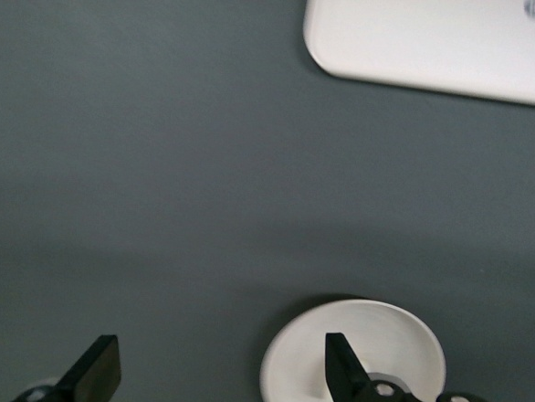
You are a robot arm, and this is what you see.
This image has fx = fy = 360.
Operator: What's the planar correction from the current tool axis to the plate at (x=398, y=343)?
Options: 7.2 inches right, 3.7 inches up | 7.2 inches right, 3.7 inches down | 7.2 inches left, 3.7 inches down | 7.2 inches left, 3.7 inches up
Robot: 7.2 inches right, 3.7 inches down
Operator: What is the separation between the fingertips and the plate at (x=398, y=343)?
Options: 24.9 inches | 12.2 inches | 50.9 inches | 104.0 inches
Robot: 12.2 inches
